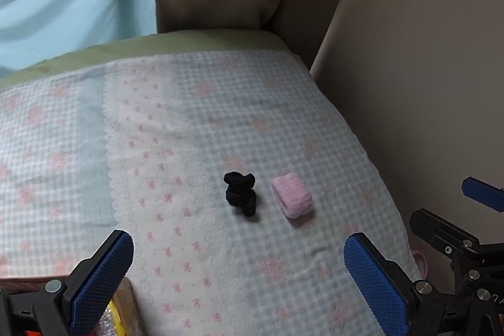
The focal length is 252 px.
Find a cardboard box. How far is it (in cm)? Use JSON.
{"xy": [135, 328], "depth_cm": 26.3}
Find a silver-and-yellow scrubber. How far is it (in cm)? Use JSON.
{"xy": [113, 332], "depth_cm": 22.9}
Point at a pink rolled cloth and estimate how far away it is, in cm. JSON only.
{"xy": [292, 195], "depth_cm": 42.1}
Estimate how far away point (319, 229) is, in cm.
43.6
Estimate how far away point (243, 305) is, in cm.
35.3
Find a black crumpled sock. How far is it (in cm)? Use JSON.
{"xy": [241, 193], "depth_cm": 41.6}
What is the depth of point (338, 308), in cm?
36.0
